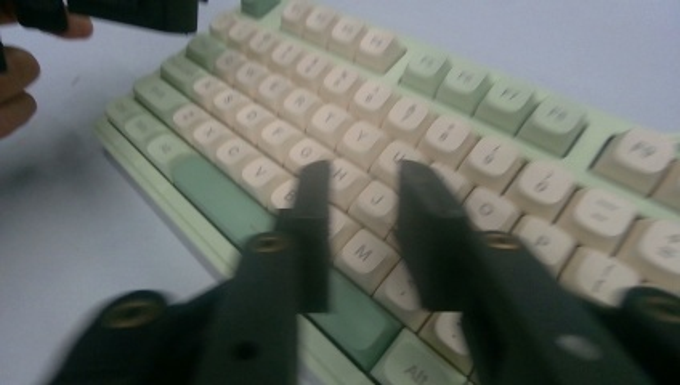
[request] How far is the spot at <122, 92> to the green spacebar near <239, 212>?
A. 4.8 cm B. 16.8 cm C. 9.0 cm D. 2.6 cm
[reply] B.
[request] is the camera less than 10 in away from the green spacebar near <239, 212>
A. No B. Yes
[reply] B.
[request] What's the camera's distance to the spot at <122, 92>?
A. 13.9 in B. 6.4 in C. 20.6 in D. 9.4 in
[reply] D.
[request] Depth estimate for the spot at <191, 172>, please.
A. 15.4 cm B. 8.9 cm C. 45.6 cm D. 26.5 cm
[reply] A.
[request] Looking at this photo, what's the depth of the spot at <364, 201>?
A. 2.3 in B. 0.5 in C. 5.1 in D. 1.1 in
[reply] C.
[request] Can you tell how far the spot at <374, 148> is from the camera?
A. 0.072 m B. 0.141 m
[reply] B.
